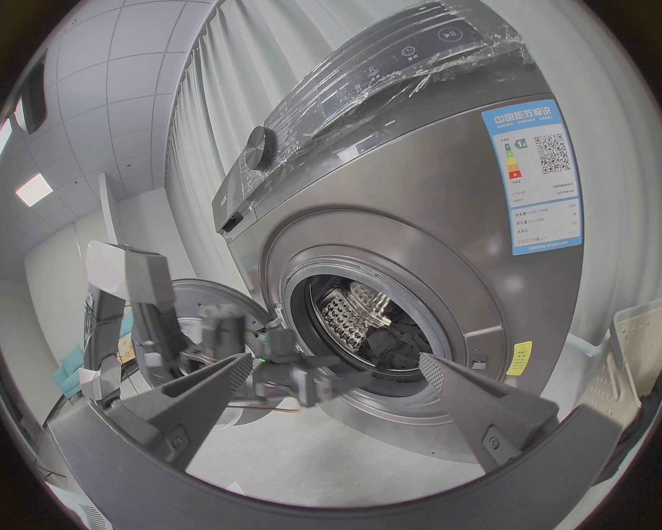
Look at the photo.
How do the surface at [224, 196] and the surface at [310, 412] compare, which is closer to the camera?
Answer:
surface at [224, 196]
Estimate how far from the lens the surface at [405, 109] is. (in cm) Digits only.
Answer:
10.6
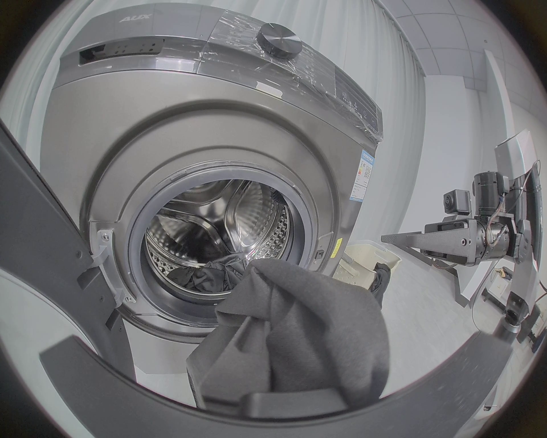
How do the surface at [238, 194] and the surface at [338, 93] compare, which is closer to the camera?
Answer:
surface at [338, 93]
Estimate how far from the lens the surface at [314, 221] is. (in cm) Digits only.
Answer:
28.2
